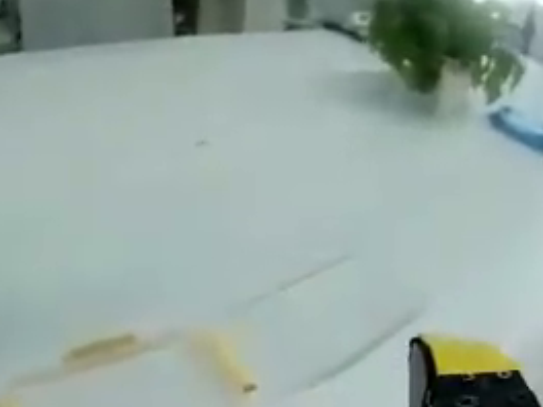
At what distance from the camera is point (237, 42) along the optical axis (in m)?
1.201

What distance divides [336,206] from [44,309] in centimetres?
37.6

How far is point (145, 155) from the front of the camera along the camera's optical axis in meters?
0.616

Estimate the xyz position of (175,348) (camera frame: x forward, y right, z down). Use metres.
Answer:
(0.364, -0.079, 0.129)

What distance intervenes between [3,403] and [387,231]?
464mm

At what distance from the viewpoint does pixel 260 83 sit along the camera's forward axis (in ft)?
3.043

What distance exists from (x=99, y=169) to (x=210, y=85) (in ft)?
1.261

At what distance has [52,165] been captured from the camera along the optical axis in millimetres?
557

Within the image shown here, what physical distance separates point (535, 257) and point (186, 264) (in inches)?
18.67

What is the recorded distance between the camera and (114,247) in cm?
45.1

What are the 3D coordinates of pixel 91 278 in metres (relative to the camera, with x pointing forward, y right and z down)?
(0.410, -0.177, 0.080)

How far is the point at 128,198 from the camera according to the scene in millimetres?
525

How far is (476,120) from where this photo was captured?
0.928 meters

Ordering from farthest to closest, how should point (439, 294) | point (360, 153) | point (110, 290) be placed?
point (360, 153) → point (439, 294) → point (110, 290)

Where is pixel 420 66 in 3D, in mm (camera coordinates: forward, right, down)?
(866, 329, -276)

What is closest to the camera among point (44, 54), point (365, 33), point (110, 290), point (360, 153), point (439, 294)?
point (110, 290)

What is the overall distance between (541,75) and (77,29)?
1722 millimetres

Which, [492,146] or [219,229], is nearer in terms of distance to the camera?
[219,229]

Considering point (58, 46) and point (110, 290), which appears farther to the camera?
point (58, 46)

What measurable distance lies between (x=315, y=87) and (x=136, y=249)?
629 mm

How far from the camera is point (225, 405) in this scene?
0.327 metres

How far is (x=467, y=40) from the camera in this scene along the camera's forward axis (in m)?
0.804

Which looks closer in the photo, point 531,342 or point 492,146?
point 531,342
